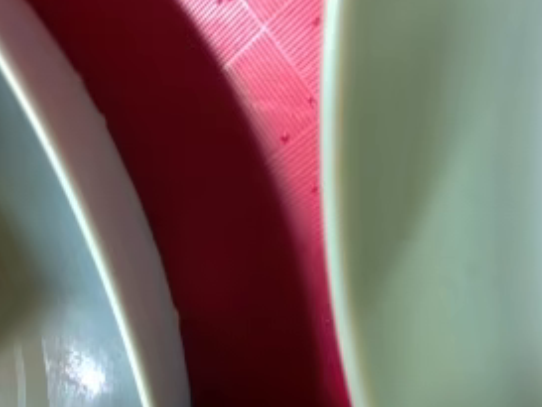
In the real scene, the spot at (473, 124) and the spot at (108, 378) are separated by 6.4 centimetres, point to point.
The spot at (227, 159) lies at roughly 8.3 centimetres from the camera.
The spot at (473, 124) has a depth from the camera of 6.6 centimetres.
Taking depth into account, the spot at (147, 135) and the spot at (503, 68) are 4.5 centimetres apart.
